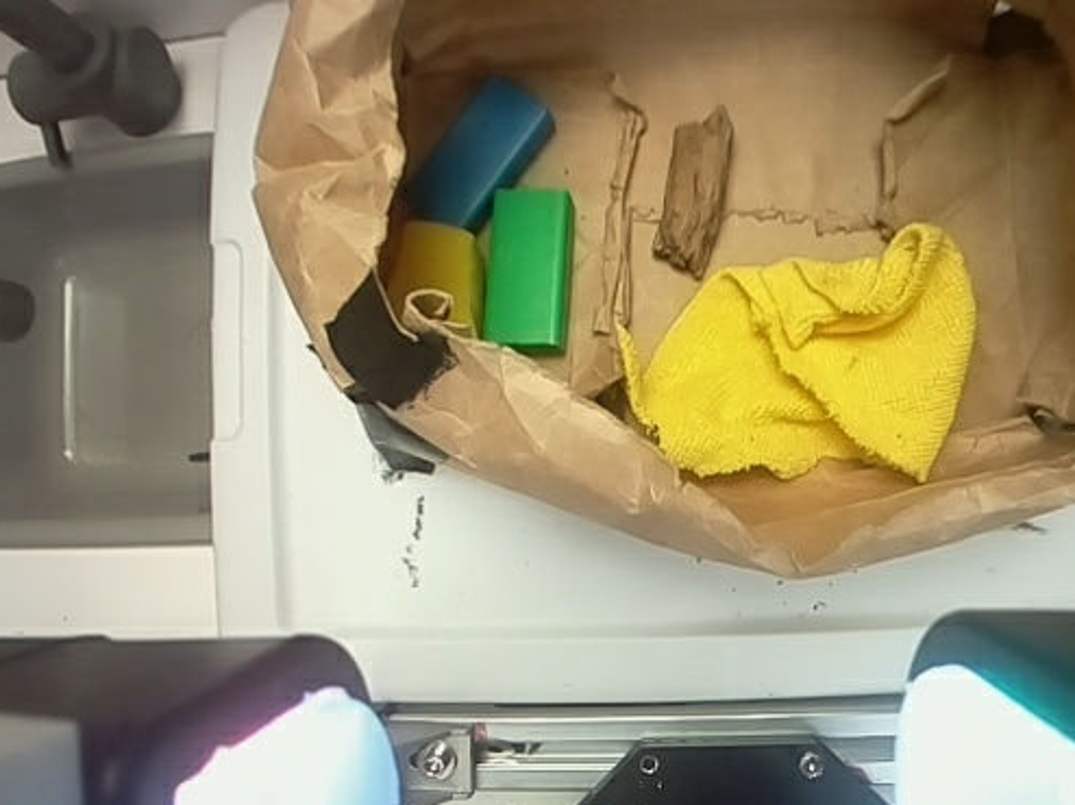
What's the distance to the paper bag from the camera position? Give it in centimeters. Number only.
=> 15.3
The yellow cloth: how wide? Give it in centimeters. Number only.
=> 7.6
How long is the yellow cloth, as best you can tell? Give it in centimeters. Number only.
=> 11.9
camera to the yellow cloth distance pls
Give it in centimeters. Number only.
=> 25.4
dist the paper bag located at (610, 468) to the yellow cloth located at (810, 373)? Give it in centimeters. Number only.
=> 12.6
